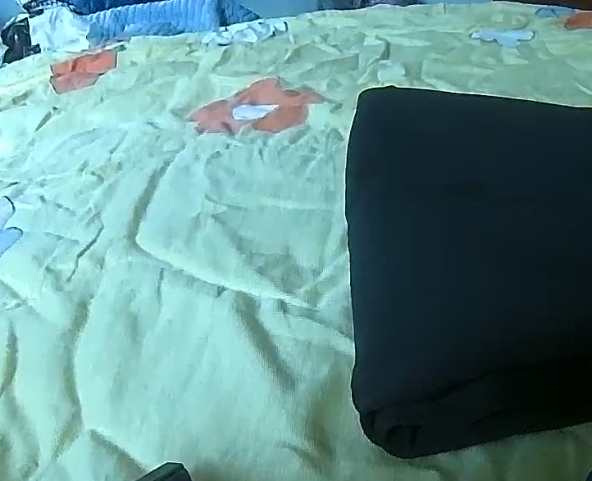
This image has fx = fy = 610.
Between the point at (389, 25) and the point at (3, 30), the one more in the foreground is the point at (389, 25).
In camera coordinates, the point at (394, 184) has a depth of 23.8 cm.
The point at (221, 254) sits 25.2 cm from the camera.
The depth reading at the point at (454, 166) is 24.2 cm.
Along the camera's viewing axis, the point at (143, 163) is 35.8 cm out.
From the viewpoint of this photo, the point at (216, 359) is 19.3 cm away.
